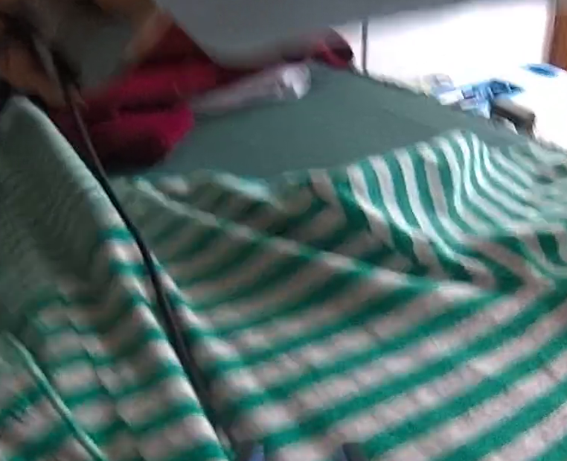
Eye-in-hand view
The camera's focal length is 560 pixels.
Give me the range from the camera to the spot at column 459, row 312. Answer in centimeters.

Close to 23.5 cm.

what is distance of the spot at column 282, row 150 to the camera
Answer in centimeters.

It's 39.0 cm away.

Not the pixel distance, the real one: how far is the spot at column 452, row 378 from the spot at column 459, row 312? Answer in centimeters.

~4.0 cm

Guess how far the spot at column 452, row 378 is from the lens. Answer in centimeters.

Its depth is about 20.4 cm.

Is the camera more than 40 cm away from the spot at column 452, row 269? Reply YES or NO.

NO

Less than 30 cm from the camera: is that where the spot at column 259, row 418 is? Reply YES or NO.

YES

